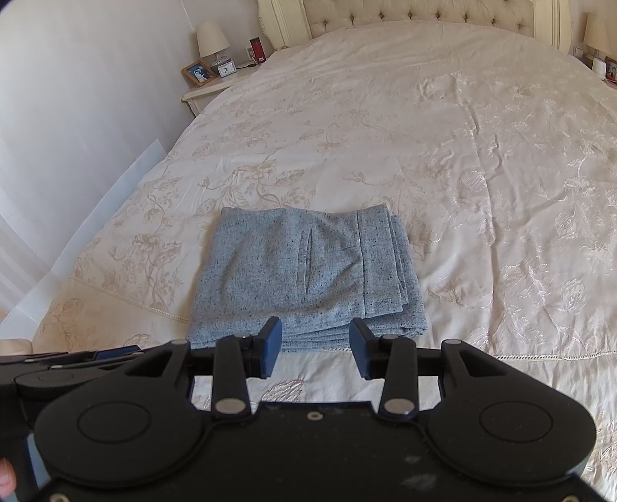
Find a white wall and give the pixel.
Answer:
(77, 96)

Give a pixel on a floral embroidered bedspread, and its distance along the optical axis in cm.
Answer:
(462, 154), 48.9 cm

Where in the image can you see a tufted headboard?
[405, 15]

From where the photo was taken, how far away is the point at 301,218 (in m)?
0.44

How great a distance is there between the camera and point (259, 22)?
5.015 feet

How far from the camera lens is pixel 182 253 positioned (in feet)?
1.56

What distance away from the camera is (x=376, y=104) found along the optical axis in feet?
2.27

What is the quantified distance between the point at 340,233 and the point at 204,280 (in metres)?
0.22

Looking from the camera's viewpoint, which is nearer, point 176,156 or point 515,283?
point 515,283

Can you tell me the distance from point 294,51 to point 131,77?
109.7 centimetres

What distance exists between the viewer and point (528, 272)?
32.7 cm

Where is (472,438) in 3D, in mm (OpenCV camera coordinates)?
(31, 36, 43)

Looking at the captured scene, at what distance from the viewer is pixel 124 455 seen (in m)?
0.04

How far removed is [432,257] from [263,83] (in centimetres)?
105.6

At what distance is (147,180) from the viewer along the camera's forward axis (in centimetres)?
72.9

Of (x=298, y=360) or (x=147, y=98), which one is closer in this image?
(x=298, y=360)

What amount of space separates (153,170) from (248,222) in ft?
1.79

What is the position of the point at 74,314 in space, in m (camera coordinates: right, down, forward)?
(-0.552, 0.123, 0.473)

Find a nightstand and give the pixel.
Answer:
(204, 90)

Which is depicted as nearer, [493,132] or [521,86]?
[493,132]

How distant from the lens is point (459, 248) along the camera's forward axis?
375 millimetres

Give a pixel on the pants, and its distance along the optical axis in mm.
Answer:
(304, 274), 379 mm
